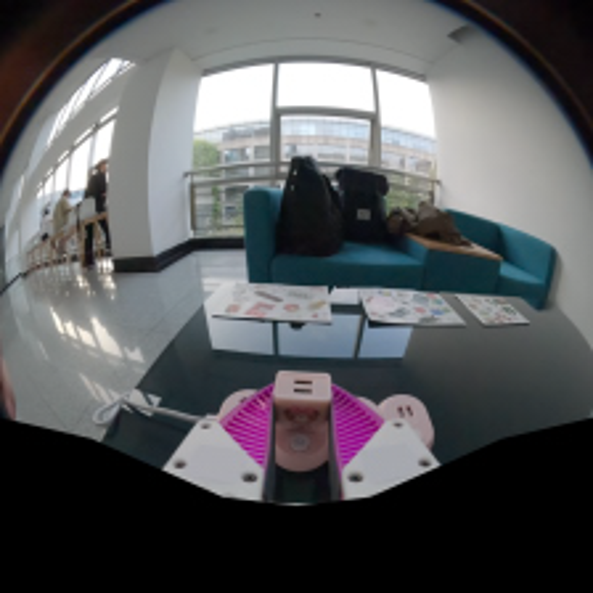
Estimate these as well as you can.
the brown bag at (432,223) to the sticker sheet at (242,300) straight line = 0.868 m
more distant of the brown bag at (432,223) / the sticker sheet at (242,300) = The brown bag
